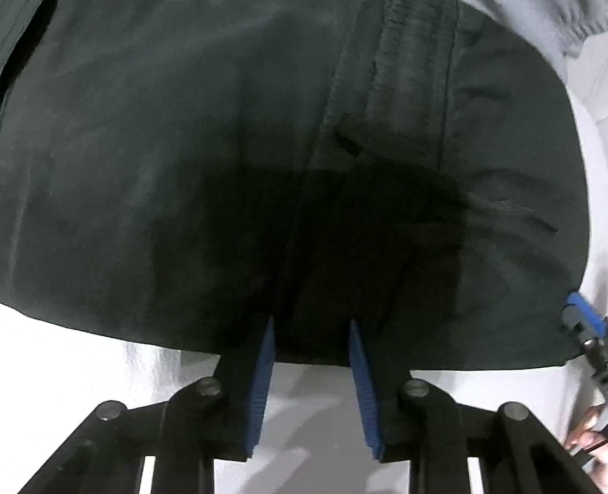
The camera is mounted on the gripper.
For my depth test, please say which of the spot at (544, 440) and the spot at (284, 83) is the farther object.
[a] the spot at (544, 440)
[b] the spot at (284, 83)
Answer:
b
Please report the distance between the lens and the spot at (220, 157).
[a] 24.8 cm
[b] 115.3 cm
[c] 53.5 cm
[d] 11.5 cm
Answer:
d
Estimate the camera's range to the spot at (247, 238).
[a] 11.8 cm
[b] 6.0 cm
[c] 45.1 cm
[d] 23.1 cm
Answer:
a
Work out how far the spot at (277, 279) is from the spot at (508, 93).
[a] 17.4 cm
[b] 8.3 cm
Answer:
a
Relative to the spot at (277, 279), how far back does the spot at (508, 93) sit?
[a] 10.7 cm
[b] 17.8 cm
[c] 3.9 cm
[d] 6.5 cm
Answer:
c
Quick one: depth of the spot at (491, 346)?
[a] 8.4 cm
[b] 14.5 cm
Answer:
b
